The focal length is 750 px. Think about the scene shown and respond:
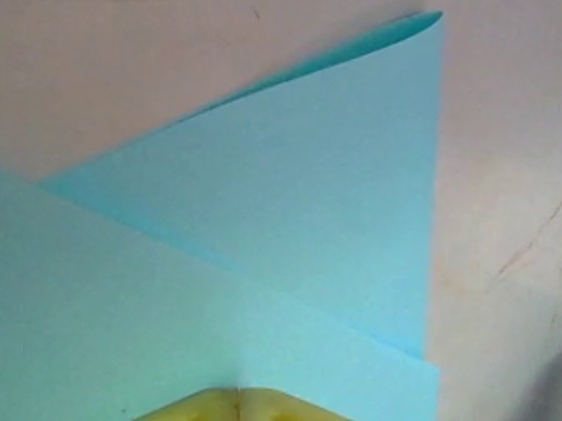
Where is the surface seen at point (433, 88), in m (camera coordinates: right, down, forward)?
(0.022, -0.018, 0.110)

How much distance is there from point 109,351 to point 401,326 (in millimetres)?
59

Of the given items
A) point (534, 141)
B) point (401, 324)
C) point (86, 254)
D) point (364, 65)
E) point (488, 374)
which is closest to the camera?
point (86, 254)

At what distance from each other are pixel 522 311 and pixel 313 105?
0.331 ft

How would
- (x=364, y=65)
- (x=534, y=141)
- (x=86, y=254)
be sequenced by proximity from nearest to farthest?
(x=86, y=254) → (x=364, y=65) → (x=534, y=141)

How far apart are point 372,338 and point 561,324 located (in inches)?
3.87

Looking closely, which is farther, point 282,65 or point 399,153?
point 399,153

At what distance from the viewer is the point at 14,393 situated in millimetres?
70

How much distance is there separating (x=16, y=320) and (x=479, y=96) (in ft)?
0.274

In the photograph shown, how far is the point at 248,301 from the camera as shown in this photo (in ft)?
0.302

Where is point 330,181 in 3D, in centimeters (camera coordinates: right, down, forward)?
(0.6, -0.4, 9.7)

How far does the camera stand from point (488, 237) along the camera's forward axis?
0.143m

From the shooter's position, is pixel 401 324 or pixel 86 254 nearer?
pixel 86 254

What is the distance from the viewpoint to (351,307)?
0.110m

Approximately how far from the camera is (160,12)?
0.224ft

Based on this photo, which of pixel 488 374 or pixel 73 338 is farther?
pixel 488 374

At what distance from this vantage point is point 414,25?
3.97 inches

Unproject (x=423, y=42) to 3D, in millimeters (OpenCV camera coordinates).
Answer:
(20, -23, 103)

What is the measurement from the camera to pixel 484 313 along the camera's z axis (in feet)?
0.504

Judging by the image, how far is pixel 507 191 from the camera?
144 mm

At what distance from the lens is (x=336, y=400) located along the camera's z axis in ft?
0.372

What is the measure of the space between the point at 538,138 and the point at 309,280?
0.069 m
